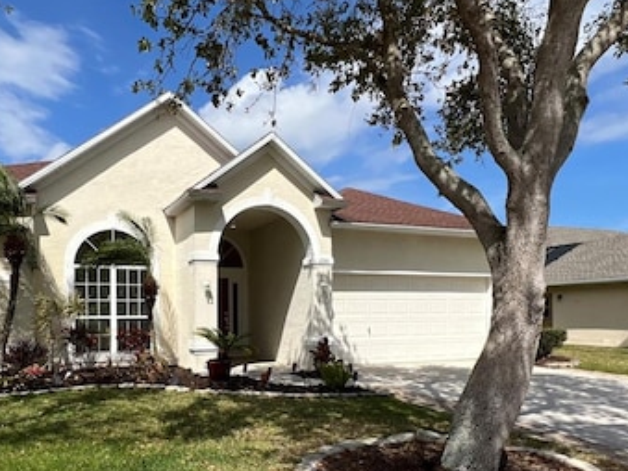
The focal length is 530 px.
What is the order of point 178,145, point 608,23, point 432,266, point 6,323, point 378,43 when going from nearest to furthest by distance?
point 608,23 < point 378,43 < point 6,323 < point 178,145 < point 432,266

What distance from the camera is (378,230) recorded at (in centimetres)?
1640

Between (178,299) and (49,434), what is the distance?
21.7ft

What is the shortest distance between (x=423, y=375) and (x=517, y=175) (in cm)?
993

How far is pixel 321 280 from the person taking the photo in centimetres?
1385

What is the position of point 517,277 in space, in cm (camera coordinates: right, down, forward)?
(193, 45, 564)

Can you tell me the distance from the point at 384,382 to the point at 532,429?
4408 mm

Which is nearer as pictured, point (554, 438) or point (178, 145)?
point (554, 438)

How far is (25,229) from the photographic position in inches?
441

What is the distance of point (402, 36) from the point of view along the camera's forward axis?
8.16 meters

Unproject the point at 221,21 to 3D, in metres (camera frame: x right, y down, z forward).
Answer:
(-1.28, -2.78, 7.34)

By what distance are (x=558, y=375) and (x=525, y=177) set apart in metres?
11.6

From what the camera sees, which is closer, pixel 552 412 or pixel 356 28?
pixel 356 28

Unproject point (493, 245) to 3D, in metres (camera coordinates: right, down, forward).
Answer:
(1.78, 0.15, 5.92)

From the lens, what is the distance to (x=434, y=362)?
57.4 ft

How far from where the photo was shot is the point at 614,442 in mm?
8426

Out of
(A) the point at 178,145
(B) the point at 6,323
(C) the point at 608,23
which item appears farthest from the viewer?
(A) the point at 178,145

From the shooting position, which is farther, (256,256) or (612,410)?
(256,256)

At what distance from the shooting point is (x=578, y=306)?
27.6 metres

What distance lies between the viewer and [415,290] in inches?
689

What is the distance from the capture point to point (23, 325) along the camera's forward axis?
1203cm

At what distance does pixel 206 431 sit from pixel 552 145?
5.72 m

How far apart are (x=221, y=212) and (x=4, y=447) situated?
7556mm
